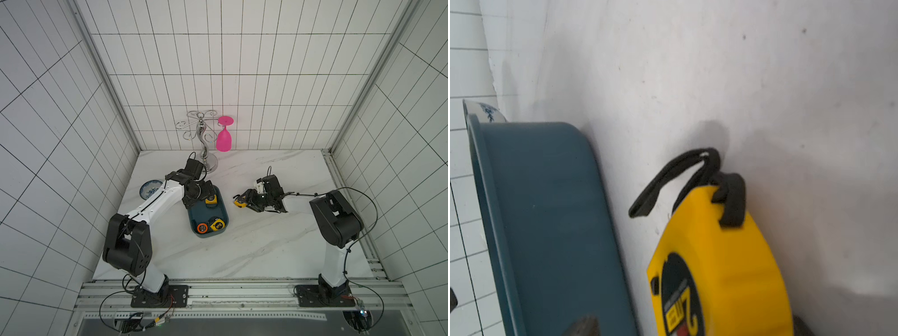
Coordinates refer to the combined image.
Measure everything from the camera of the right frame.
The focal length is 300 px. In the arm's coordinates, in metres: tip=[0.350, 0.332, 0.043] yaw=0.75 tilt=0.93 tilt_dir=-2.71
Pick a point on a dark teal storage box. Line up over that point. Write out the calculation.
Dark teal storage box: pixel (550, 219)
Where the gripper would land: (689, 332)
Gap right in the image ~ -0.106 m
Gap up in the image ~ 0.005 m
Image right, in the arm's axes = (cos(yaw), sin(yaw)) = (cos(0.75), sin(0.75)) = (0.732, 0.682)
Image up, in the arm's axes = (-sin(yaw), cos(yaw)) = (-0.682, 0.732)
Move = gap right * image right + gap up * image up = -0.106 * (0.732, 0.682) + 0.005 * (-0.682, 0.732) = (-0.081, -0.069) m
Target = tip + move = (0.350, 0.332) + (-0.081, -0.069) = (0.269, 0.263) m
Distance to move = sqrt((-0.081)**2 + (-0.069)**2) = 0.106 m
Already lined up (within 0.02 m)? 0.106 >= 0.02, so no
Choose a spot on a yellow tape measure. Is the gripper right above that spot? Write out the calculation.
Yellow tape measure: pixel (725, 297)
Where the gripper would land: (689, 332)
Gap right in the image ~ 0.016 m
Gap up in the image ~ 0.020 m
Image right, in the arm's axes = (cos(yaw), sin(yaw)) = (cos(0.75), sin(0.75)) = (0.732, 0.682)
Image up, in the arm's axes = (-sin(yaw), cos(yaw)) = (-0.682, 0.732)
Move = gap right * image right + gap up * image up = 0.016 * (0.732, 0.682) + 0.020 * (-0.682, 0.732) = (-0.002, 0.026) m
Target = tip + move = (0.350, 0.332) + (-0.002, 0.026) = (0.348, 0.358) m
Distance to move = sqrt((-0.002)**2 + 0.026**2) = 0.026 m
Lined up (within 0.02 m)? 0.026 >= 0.02, so no
